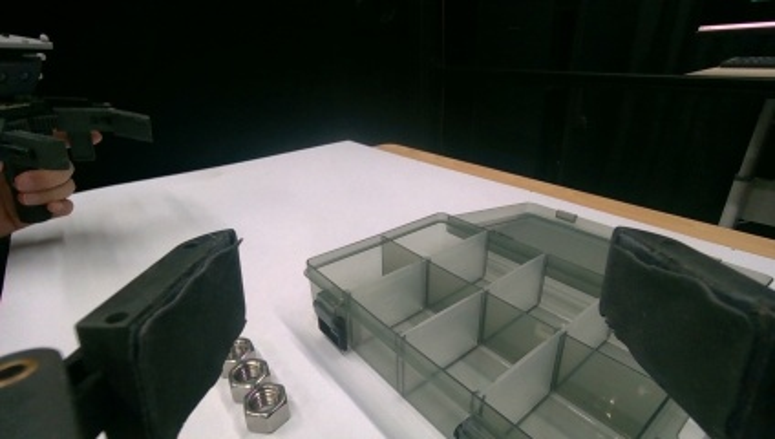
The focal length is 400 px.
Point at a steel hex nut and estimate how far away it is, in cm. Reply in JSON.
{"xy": [267, 410], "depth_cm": 18.7}
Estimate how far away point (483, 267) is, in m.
0.311
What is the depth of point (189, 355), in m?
0.068
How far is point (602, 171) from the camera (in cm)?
179.6
